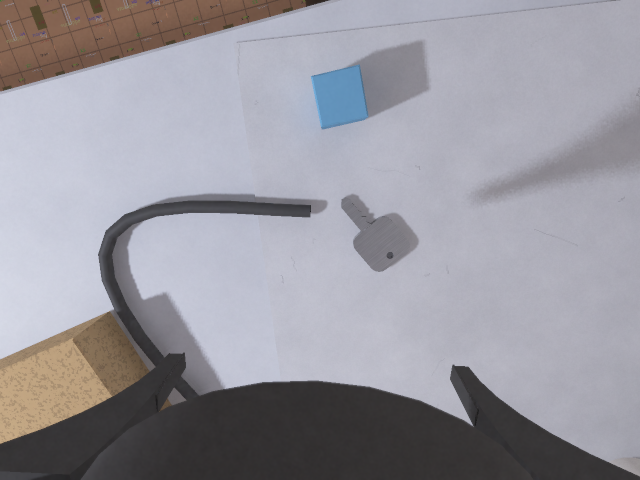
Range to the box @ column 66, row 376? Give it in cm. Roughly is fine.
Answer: around 18 cm
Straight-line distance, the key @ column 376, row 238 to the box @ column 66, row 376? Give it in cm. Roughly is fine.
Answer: around 18 cm
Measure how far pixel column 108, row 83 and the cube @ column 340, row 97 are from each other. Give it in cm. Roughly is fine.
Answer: around 12 cm
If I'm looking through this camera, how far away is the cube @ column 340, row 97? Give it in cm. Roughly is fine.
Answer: around 15 cm
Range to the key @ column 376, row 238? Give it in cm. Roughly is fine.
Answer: around 18 cm
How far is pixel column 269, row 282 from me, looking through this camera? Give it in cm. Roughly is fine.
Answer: around 20 cm
